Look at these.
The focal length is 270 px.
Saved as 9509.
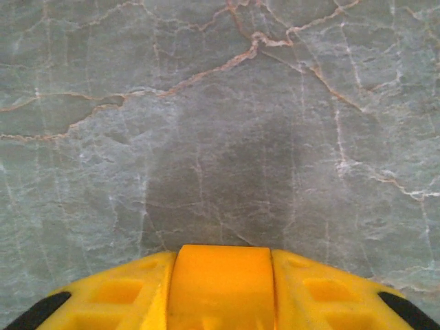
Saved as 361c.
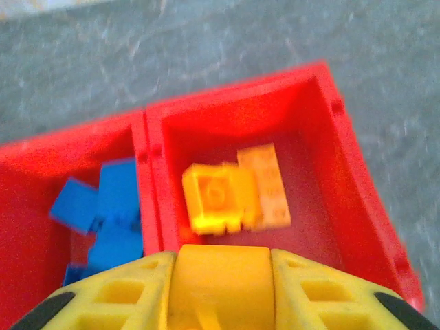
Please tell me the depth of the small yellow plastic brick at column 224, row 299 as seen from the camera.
Maybe 74 mm.

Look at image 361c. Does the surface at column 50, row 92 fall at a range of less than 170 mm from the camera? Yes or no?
no

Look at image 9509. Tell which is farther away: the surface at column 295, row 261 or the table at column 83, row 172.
That would be the table at column 83, row 172.

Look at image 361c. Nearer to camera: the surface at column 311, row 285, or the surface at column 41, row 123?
The surface at column 311, row 285 is closest.

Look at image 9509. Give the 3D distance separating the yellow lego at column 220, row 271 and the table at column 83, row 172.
Approximately 66 mm.

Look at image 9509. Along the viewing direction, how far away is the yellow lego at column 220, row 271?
Roughly 81 mm from the viewpoint.

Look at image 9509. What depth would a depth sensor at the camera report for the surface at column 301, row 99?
I'd say 94 mm.

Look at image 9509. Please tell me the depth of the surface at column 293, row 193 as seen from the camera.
Around 94 mm.

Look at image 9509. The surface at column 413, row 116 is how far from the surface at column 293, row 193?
About 47 mm, straight-line.

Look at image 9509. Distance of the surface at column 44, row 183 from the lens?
Around 107 mm.

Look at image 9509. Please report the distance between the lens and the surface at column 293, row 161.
Its depth is about 94 mm.

